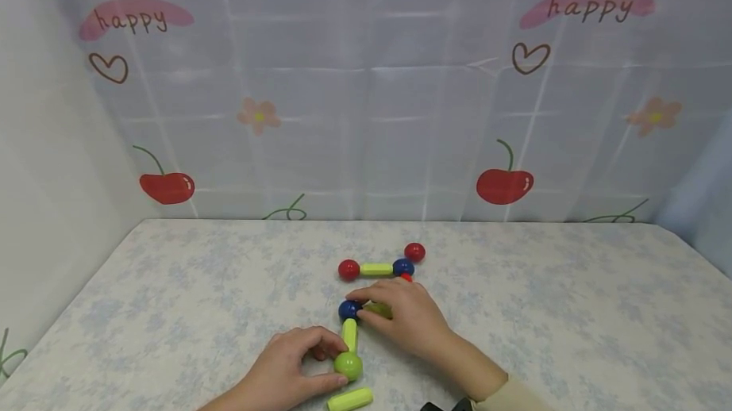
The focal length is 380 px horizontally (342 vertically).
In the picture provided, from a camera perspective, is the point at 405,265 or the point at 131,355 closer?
the point at 131,355

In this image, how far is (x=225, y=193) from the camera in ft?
2.303

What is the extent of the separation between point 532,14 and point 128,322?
0.729 metres

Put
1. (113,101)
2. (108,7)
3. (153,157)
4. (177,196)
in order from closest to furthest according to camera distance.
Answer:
(108,7) < (113,101) < (153,157) < (177,196)

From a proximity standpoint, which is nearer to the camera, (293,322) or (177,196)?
(293,322)

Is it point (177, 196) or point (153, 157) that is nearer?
point (153, 157)

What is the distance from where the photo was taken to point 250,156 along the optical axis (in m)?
0.644

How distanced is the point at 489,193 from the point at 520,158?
0.085m

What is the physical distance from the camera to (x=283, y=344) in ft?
1.448

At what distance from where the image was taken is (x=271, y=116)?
1.940 feet

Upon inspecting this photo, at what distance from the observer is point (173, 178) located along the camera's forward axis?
0.669 meters

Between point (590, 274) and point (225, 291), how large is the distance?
1.872ft

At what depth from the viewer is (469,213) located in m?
0.732

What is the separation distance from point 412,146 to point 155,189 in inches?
18.92

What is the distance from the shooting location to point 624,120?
0.607 meters

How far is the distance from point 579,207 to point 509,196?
12.7 cm

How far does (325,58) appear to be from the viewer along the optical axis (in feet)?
1.753

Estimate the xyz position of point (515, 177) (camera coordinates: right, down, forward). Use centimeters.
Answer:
(26.1, -5.6, 68.6)

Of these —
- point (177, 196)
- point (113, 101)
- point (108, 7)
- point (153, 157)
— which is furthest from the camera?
point (177, 196)

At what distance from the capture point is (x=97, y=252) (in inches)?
24.09

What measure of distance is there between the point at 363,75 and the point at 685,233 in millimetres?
645

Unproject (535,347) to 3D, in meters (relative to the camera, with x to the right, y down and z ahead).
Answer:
(0.215, 0.200, 0.517)

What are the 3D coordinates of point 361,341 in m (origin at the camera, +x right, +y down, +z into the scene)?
(-0.007, 0.200, 0.517)
